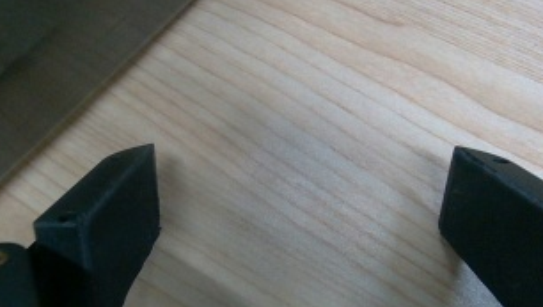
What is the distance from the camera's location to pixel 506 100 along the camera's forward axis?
12.3 centimetres

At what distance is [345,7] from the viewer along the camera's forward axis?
5.59 inches

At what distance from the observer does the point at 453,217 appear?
88 millimetres

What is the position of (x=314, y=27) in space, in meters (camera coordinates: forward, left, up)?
(0.137, -0.015, 0.045)

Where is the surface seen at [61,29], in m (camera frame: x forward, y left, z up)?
(0.096, 0.053, 0.032)

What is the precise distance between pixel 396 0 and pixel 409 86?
0.130 feet

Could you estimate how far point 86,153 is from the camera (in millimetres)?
112

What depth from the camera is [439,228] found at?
0.103 meters

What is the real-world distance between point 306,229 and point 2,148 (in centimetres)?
8.3

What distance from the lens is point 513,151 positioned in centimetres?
11.5

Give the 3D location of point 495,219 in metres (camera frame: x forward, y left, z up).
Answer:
(0.075, -0.043, -0.013)

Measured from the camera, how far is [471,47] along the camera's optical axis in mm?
134

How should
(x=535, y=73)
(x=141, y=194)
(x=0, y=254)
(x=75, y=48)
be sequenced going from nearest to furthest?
(x=0, y=254), (x=141, y=194), (x=75, y=48), (x=535, y=73)

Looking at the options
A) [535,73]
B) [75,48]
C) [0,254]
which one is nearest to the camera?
[0,254]

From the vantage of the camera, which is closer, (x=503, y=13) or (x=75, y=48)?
(x=75, y=48)

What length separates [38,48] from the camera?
93 millimetres

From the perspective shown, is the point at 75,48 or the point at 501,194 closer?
the point at 501,194

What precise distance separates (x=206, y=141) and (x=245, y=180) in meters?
0.017

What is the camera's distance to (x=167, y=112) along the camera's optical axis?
0.119 metres

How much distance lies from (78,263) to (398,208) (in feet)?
0.260

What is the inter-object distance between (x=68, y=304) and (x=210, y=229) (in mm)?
43

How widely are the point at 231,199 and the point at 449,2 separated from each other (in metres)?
0.110

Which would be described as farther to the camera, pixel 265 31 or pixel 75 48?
pixel 265 31
